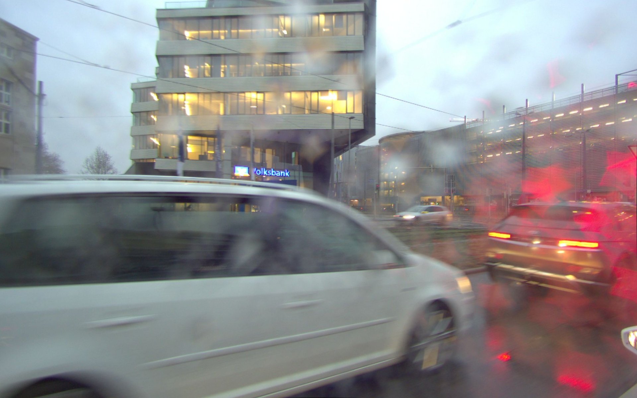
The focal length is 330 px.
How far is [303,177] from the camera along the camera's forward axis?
40.1 metres

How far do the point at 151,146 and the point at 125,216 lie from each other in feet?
186

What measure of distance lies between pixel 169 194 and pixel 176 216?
0.45 feet

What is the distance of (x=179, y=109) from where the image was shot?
2.07 meters

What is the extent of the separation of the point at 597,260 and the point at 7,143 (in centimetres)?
3843

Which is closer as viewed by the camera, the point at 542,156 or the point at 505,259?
the point at 505,259

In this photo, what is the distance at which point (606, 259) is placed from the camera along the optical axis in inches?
182

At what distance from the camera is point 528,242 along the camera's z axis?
526 cm

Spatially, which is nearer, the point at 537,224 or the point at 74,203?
the point at 74,203

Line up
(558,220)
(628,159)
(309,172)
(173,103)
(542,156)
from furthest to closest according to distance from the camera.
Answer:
(542,156) → (309,172) → (628,159) → (558,220) → (173,103)

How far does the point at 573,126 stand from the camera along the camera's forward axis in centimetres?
6629

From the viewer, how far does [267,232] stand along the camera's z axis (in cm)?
225

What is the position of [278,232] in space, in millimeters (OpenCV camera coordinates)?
(-292, 203, 2271)

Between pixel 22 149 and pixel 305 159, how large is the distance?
27938 mm

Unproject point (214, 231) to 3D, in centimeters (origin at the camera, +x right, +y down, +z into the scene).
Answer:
(-70, 19, 216)

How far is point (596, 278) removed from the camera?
4.60 meters

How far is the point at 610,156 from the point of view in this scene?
16.8 m

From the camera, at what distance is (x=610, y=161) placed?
16.8m

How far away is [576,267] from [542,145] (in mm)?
80985

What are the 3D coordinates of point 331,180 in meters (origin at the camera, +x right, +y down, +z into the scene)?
(0.93, -1.73, 28.11)

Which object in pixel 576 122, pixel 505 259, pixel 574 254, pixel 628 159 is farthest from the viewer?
pixel 576 122

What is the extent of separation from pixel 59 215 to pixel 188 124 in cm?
3371

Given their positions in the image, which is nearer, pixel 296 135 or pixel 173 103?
pixel 173 103
